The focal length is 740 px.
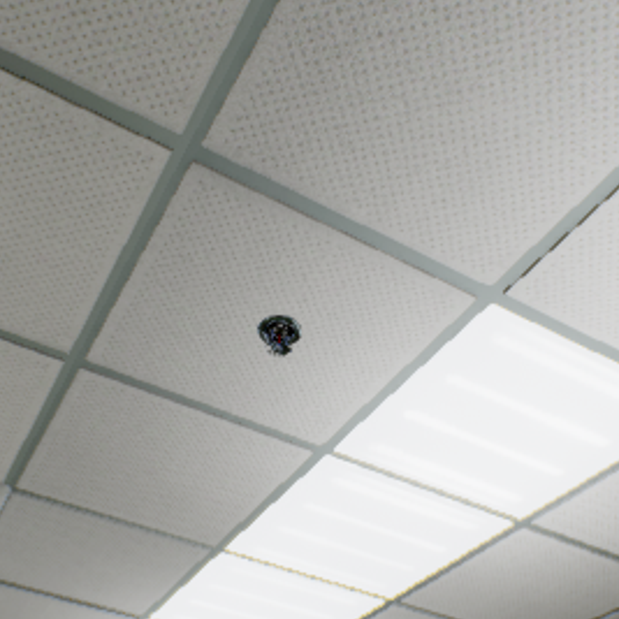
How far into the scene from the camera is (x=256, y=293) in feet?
7.54

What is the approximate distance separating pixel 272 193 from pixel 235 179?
108mm

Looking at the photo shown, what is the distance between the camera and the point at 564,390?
2.56 metres

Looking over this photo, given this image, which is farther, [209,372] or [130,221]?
[209,372]

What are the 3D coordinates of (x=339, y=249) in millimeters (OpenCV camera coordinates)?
(88, -174, 2155)

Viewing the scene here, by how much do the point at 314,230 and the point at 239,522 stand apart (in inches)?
69.2

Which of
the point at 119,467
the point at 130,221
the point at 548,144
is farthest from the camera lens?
the point at 119,467

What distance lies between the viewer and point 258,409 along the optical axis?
272 cm

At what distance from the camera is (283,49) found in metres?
1.73

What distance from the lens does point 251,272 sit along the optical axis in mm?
2235

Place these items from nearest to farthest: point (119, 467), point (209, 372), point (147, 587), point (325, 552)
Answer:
point (209, 372) < point (119, 467) < point (325, 552) < point (147, 587)

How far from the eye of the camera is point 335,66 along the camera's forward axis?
1756 millimetres

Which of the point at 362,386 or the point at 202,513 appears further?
the point at 202,513

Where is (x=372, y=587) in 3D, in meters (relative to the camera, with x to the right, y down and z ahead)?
(0.32, 1.42, 3.74)

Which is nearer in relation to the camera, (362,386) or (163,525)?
(362,386)

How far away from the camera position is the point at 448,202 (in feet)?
6.63

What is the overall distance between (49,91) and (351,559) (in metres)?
2.57

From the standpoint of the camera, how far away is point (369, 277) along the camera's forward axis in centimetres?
223

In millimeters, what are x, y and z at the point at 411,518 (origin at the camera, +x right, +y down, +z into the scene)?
(447, 914, 3229)

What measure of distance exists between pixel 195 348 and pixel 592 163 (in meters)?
1.35

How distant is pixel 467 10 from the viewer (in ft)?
5.41

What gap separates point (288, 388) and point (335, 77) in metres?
1.19

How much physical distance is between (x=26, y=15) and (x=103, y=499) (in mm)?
2165
